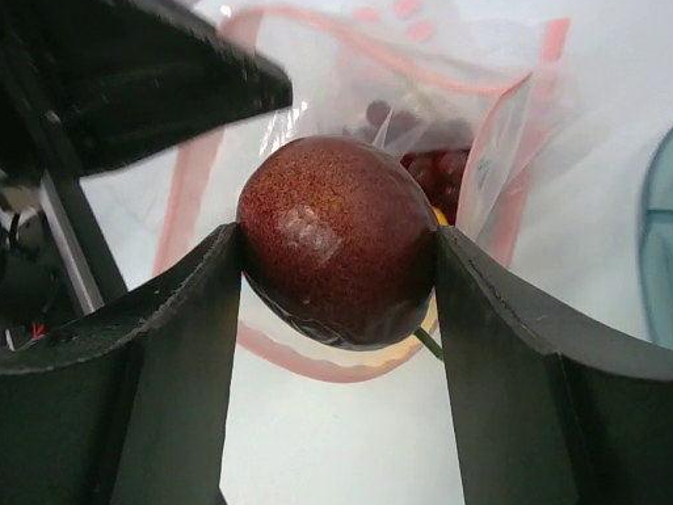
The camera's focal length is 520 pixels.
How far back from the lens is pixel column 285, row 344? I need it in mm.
412
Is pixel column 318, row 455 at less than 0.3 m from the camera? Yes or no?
no
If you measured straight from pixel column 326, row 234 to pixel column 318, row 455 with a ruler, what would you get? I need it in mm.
282
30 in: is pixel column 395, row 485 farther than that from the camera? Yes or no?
no
